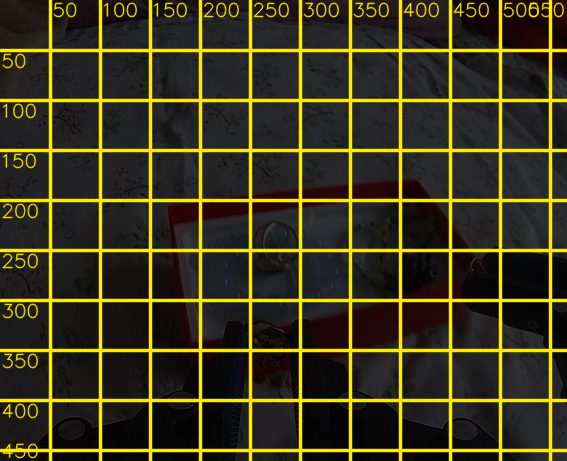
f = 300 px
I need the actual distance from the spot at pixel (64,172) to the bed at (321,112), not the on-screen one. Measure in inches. 11 inches
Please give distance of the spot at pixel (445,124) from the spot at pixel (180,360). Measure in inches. 16 inches
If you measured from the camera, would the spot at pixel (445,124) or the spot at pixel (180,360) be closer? the spot at pixel (180,360)
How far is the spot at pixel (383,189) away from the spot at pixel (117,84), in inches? 12 inches
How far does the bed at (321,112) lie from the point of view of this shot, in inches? 15 inches
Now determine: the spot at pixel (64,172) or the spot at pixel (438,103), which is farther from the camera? the spot at pixel (438,103)
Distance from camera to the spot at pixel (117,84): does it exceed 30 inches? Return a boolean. false
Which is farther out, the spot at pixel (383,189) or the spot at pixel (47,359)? the spot at pixel (383,189)
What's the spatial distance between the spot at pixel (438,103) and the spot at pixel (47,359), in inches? 20 inches
